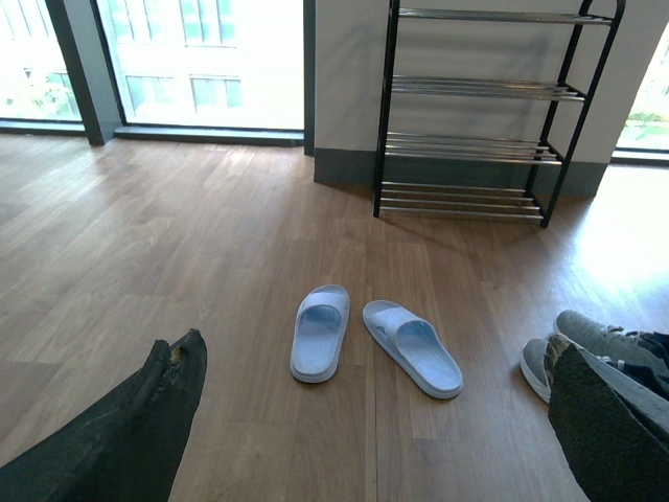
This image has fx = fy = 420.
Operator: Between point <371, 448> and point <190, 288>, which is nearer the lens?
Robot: Point <371, 448>, I think.
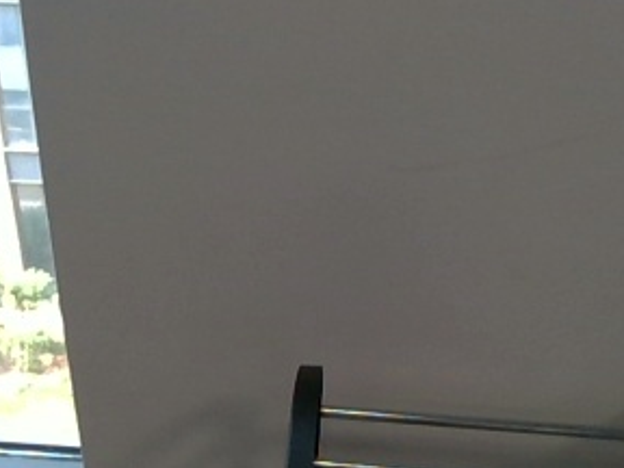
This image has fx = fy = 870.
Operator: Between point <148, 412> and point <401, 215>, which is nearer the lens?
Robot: Point <401, 215>, I think.
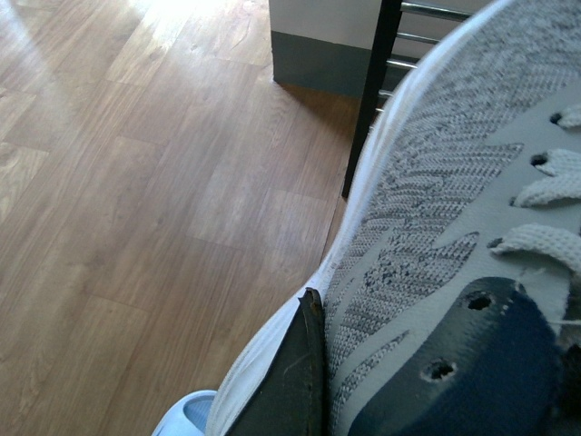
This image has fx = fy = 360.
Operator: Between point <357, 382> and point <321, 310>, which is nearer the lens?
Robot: Point <357, 382>, I think.
